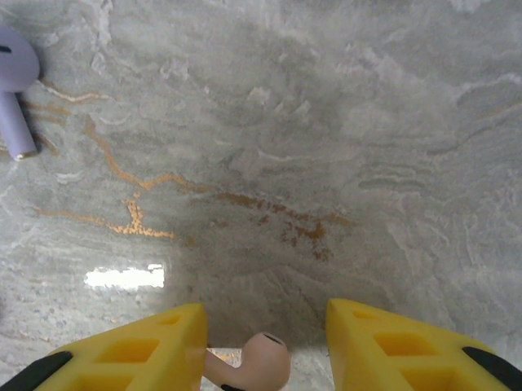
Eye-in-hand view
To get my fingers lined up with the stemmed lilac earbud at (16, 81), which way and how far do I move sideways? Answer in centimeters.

6.1 cm to the left

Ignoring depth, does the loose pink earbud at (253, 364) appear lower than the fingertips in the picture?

yes

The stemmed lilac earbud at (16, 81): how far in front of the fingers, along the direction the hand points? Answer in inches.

0.5 in

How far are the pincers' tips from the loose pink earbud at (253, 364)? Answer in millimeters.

14 mm

